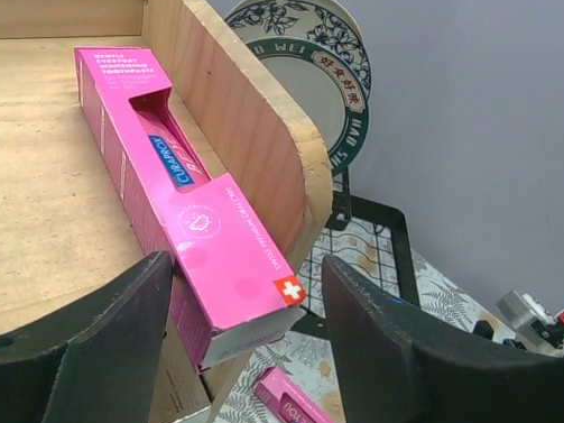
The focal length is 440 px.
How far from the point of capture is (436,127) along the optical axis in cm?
78.9

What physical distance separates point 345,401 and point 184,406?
23.2cm

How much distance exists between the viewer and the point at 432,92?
2.520 feet

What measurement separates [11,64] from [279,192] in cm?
17.1

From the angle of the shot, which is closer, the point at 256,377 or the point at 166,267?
the point at 166,267

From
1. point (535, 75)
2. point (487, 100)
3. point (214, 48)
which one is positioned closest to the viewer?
point (214, 48)

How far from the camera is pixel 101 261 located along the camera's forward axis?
0.558 feet

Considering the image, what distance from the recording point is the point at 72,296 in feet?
0.515

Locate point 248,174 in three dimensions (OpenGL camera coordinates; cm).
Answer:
(-1.6, 1.8, -21.1)

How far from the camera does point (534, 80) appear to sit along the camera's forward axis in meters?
0.665

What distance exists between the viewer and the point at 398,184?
88.7 cm

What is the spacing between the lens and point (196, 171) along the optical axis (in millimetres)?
186

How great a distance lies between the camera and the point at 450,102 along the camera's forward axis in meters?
0.756

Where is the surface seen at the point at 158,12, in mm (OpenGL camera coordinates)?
(-75, 120, -260)

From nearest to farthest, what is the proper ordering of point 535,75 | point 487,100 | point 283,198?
point 283,198, point 535,75, point 487,100

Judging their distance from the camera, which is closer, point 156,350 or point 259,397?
point 156,350

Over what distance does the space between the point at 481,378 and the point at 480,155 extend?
0.786 metres

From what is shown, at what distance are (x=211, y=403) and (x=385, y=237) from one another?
60.0 centimetres

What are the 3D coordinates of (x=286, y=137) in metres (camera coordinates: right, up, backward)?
(0.002, 0.030, -0.181)

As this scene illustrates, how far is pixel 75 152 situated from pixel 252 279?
11.7cm

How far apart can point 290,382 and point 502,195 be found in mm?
476

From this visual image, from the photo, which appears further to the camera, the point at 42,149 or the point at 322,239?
the point at 322,239

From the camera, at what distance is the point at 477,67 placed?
0.706 metres
